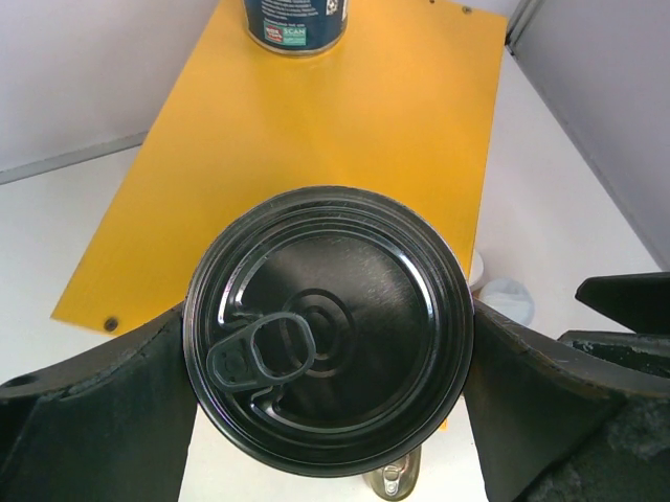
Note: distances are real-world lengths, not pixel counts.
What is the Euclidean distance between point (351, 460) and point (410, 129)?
about 248 mm
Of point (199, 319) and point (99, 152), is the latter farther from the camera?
yes
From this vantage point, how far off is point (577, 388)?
about 68 mm
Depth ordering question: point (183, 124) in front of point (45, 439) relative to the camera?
no
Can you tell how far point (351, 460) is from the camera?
about 114 mm
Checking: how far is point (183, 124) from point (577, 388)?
about 290 mm
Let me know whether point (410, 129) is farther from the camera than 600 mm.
no
